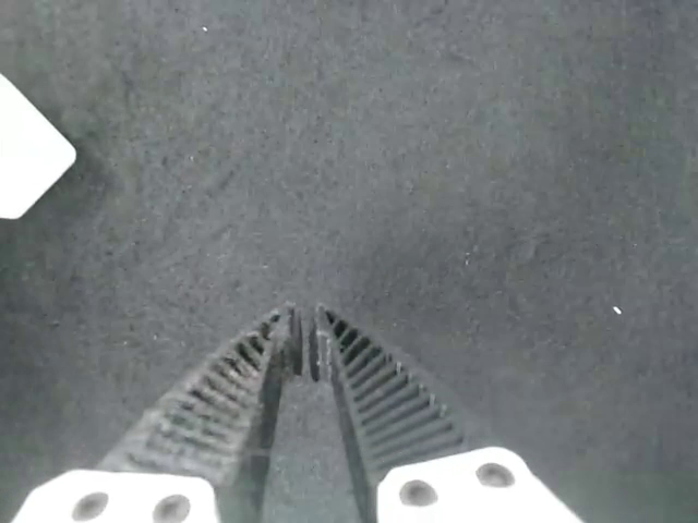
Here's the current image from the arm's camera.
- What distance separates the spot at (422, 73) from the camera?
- 15.4 cm
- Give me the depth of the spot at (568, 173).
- 15.5 cm
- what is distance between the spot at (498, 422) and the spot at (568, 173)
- 8.1 cm
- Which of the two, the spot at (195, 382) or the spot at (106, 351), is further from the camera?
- the spot at (106, 351)
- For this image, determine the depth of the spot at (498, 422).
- 15.6 cm
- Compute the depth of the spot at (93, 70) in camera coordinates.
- 15.3 cm
